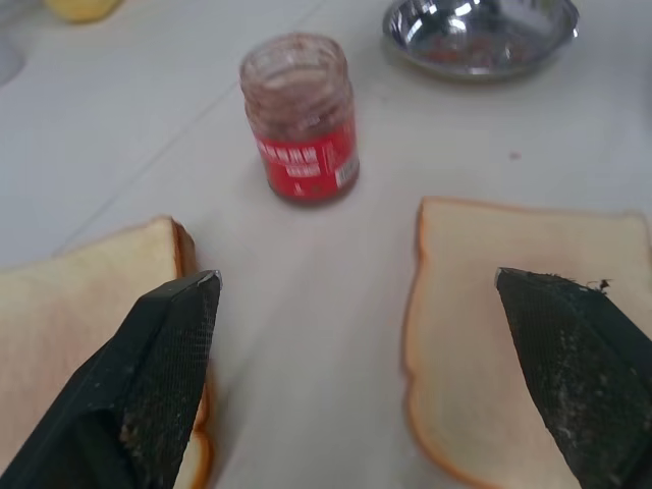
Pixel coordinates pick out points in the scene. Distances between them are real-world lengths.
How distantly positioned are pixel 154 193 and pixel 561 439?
26.8cm

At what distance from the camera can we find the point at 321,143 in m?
0.208

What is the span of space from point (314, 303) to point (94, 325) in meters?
0.101

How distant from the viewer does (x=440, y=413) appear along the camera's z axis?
16.7cm

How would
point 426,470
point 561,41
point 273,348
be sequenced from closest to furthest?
1. point 426,470
2. point 273,348
3. point 561,41

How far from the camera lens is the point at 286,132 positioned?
0.645 feet

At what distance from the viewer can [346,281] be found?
8.50 inches

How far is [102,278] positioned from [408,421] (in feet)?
0.496

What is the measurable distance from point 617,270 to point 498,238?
5.6cm

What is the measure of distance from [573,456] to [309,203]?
0.189m

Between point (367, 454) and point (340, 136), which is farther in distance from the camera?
point (340, 136)

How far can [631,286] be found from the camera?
187mm

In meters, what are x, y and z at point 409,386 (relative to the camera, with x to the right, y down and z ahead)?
(0.035, 0.057, 0.171)

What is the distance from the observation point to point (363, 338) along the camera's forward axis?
0.197 meters

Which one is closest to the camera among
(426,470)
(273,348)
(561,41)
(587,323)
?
(587,323)

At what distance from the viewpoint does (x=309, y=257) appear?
22.8 centimetres

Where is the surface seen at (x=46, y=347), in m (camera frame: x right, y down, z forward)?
(-0.116, 0.040, 0.168)

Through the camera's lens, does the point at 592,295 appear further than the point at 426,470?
No

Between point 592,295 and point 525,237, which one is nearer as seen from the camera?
point 592,295

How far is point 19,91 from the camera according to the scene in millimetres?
385

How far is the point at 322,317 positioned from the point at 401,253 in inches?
2.22

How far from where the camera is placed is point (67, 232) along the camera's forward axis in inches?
10.45

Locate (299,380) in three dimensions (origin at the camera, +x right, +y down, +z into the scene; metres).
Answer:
(-0.012, 0.060, 0.189)
